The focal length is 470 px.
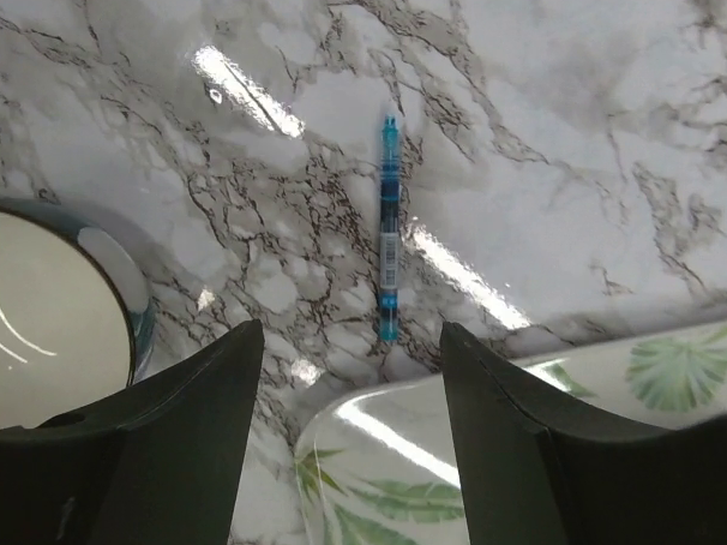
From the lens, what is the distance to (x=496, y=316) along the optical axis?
267mm

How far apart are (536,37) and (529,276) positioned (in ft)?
0.407

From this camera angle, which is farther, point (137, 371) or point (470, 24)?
point (470, 24)

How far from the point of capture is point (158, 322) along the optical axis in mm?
248

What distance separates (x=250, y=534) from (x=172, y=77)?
0.261 m

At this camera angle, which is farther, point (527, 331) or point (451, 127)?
point (527, 331)

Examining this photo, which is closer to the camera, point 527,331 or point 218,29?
point 218,29

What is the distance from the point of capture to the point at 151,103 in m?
0.223

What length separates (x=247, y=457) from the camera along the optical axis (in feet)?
0.894

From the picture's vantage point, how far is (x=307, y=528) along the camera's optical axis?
11.16 inches

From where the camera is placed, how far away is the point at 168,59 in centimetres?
21.9

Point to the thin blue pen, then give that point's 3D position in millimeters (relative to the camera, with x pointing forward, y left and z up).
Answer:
(389, 228), at (240, -13, 22)

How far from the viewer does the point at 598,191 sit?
25.6 centimetres

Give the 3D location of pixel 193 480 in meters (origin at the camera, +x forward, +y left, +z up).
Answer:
(0.092, 0.033, -0.041)

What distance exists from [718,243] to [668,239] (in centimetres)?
3.3

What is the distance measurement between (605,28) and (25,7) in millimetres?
273

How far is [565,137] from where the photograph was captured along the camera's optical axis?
247mm

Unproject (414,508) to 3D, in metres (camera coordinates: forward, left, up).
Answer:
(0.286, -0.031, -0.145)

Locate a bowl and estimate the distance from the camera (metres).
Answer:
(44, 306), 0.184 metres
